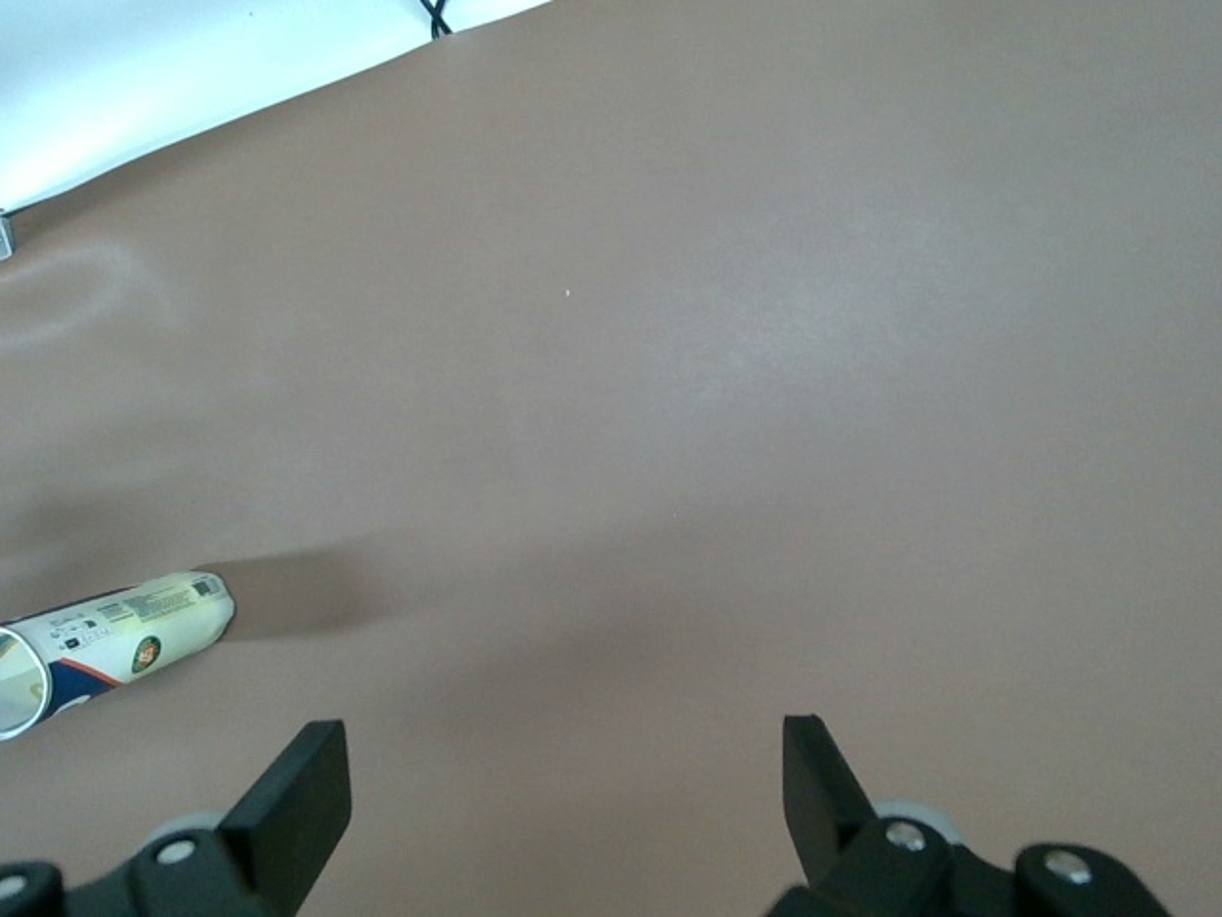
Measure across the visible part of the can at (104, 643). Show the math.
True span ≈ 6.8 cm
Edges: (85, 601), (123, 684)
Apparent span = sqrt((123 - 85)^2 + (684 - 601)^2) = 91 px
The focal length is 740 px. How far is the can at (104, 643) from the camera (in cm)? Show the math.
Distance from the camera = focal length * true span / apparent span = 740 * 6.8 / 91 = 55.3 cm
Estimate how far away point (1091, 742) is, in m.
0.607
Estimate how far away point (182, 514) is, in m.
0.682
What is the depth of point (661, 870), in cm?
65.4
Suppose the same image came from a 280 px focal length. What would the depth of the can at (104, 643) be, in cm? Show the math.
Distance from the camera = focal length * true span / apparent span = 280 * 6.8 / 91 = 20.9 cm
